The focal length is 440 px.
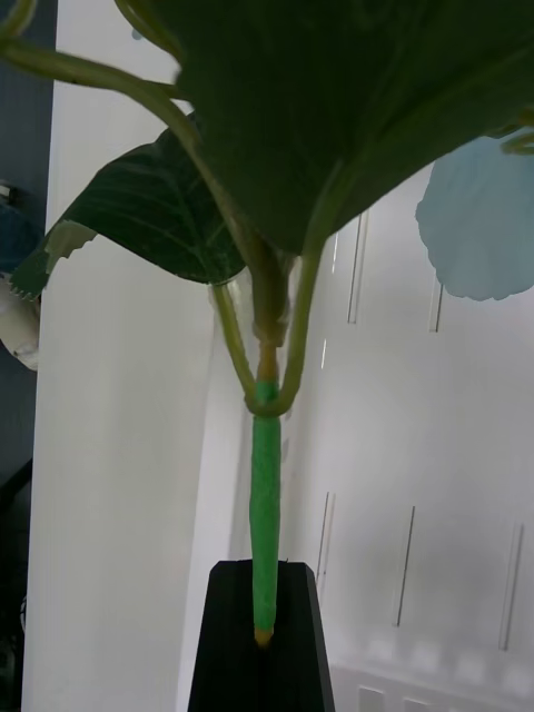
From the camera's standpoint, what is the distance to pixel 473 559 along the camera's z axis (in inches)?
9.84

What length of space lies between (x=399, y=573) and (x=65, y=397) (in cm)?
25.1

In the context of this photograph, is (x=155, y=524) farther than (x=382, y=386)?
Yes

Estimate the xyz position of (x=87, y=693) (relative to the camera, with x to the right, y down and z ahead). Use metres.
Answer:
(-0.128, 0.245, 0.312)

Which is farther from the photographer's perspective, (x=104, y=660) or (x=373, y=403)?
(x=104, y=660)

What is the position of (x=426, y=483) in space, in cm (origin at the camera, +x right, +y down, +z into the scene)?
(9.5, 7.5, 25.5)

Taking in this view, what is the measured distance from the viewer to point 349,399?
0.263 metres

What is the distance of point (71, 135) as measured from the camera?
0.307 meters

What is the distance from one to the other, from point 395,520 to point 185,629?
0.532ft

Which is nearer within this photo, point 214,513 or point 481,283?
point 481,283

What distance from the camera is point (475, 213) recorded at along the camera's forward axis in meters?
0.248

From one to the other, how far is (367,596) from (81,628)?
0.207 m

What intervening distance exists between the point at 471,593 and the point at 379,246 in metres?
0.210

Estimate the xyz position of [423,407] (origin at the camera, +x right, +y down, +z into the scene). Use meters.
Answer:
(0.093, 0.030, 0.255)

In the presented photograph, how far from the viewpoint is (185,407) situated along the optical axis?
29.1 centimetres

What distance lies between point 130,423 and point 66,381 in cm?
5.8

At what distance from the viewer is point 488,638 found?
0.815ft

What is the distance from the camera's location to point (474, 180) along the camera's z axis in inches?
9.73

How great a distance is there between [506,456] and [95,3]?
40.4cm

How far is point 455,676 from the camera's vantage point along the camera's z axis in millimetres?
251

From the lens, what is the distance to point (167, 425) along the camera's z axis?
0.295 m
